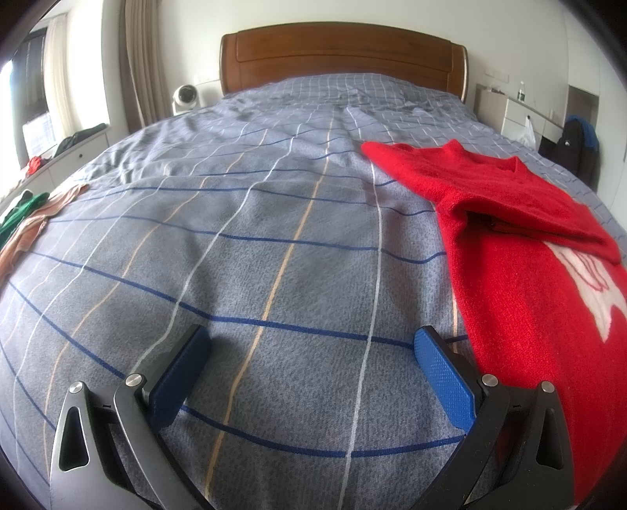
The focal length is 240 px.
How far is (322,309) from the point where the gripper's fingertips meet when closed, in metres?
0.03

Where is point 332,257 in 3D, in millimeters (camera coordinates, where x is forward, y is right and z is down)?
(133, 11, -1)

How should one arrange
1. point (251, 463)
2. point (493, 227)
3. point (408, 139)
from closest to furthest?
point (251, 463) < point (493, 227) < point (408, 139)

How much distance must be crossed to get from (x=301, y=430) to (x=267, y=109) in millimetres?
770

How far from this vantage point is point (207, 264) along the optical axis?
0.13 m

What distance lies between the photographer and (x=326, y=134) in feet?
1.00

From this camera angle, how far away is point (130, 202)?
174 millimetres

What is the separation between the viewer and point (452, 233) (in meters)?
0.13

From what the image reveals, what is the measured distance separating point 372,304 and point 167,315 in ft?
0.33

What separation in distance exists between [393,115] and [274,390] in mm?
740

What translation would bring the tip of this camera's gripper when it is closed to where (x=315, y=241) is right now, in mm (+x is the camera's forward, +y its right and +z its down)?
(12, 3, -45)

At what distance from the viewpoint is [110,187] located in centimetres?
24.3

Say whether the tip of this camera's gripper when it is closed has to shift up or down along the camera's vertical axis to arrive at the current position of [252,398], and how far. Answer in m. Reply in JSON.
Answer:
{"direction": "down", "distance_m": 0.018}

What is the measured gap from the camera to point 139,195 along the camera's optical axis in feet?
0.60

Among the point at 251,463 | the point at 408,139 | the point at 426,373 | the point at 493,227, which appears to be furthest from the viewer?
the point at 408,139

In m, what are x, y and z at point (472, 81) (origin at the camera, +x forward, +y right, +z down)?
(1.195, 1.279, -1.414)

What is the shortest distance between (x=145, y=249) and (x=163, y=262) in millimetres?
23

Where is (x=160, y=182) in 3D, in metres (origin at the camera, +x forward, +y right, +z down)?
(0.204, -0.155, -0.078)

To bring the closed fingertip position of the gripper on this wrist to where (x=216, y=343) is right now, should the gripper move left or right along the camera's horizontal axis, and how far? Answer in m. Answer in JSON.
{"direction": "left", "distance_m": 0.042}

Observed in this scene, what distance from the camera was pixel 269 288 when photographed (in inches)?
4.59

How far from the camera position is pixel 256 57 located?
1.25 m

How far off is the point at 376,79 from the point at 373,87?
0.13m

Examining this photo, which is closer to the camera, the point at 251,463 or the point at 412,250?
the point at 251,463

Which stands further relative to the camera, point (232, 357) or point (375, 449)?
point (232, 357)

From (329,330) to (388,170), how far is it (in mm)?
166

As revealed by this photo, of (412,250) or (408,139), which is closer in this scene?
(412,250)

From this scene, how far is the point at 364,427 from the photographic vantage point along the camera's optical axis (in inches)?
2.78
